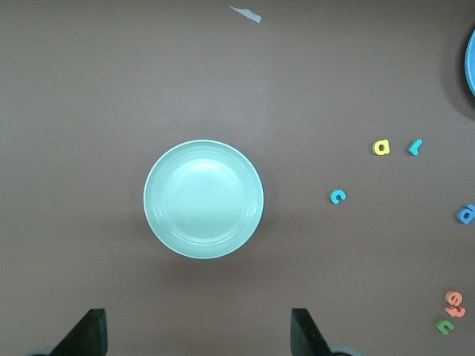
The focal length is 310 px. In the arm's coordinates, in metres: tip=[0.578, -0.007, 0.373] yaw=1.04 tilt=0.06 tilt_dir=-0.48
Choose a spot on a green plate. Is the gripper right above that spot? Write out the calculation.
Green plate: pixel (203, 193)
Spot straight below the gripper: (212, 201)
Error right in the picture: about -0.015 m
Error up in the picture: about 0.014 m
Picture right, in the arm's axes = (cos(yaw), sin(yaw)) = (cos(1.04), sin(1.04)) = (0.506, 0.862)
Picture up, in the arm's axes = (-sin(yaw), cos(yaw)) = (-0.862, 0.506)
Move = error right * picture right + error up * picture up = -0.015 * (0.506, 0.862) + 0.014 * (-0.862, 0.506) = (-0.020, -0.006) m
Goal = tip + move = (0.578, -0.007) + (-0.020, -0.006) = (0.558, -0.013) m
Length of the move = sqrt((-0.020)^2 + (-0.006)^2) = 0.021 m
Lined up (within 0.02 m)? 0.021 >= 0.02, so no
